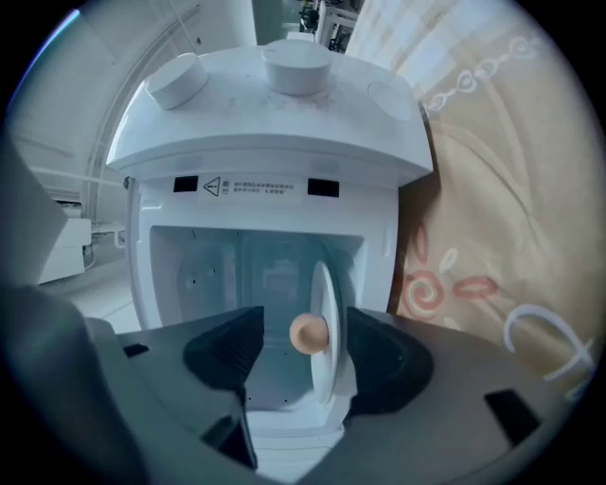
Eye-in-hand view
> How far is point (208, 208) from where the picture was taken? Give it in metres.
0.108 metres.
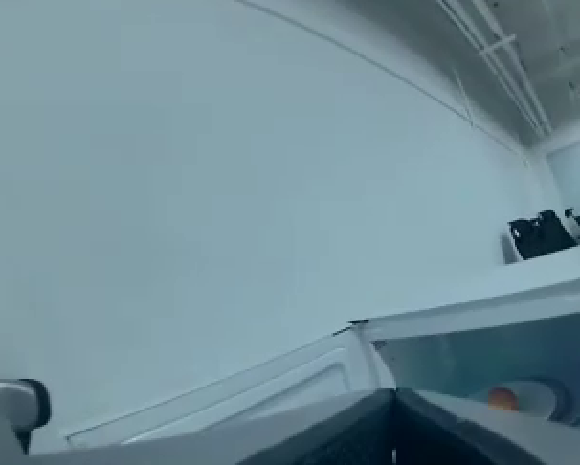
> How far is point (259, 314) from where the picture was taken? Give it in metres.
0.687 metres.
